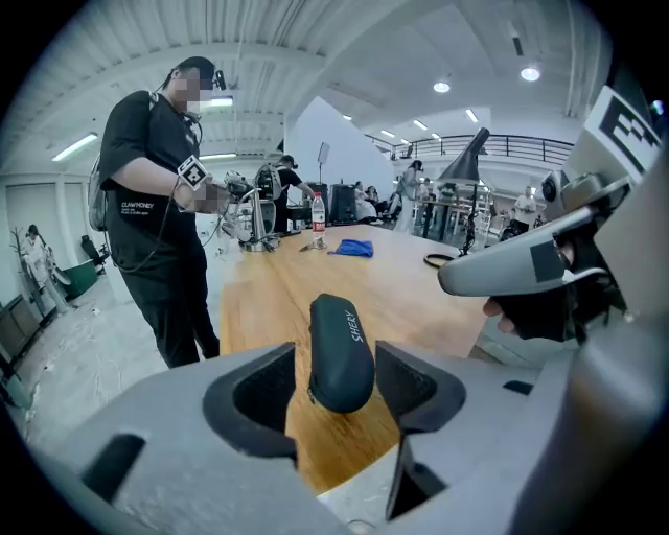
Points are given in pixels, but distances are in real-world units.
- Estimate the distance that separates the point at (332, 273) and the point at (241, 249). Answer in a sentence.
- A straight line from the point at (332, 273) to the point at (241, 249) would be 45.5 centimeters long.
- need distance the point at (279, 214) to the point at (365, 317)
Answer in a sentence.
- As the crow flies, the point at (279, 214) to the point at (365, 317) is 189.2 centimeters.
- The point at (392, 321) or the point at (298, 148), farther from camera? Answer in a sentence.
- Comparing how far the point at (392, 321) and the point at (298, 148) are from the camera, the farther is the point at (298, 148).
- Guess how far the point at (279, 214) is from the lens. Answer in a sentence.
- The z-distance from the camera to the point at (279, 214) is 185.4 centimeters.
- Depth of the point at (365, 317) from the viewer? Answer in a sentence.
- In camera coordinates, the point at (365, 317) has a depth of 27.5 centimeters.
- Please report the distance between the lens and the point at (424, 398). Answer in a sentence.
- The photo places the point at (424, 398) at a depth of 4.7 centimeters.
- closer to camera: the point at (241, 249) or the point at (332, 273)? Answer in a sentence.
- Out of the point at (241, 249) and the point at (332, 273), closest to the camera is the point at (332, 273).
